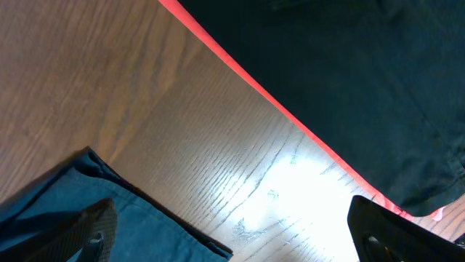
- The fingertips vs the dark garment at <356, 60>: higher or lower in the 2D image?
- lower
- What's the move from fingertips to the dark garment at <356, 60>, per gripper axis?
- right 13.9 centimetres / up 3.3 centimetres / forward 19.9 centimetres
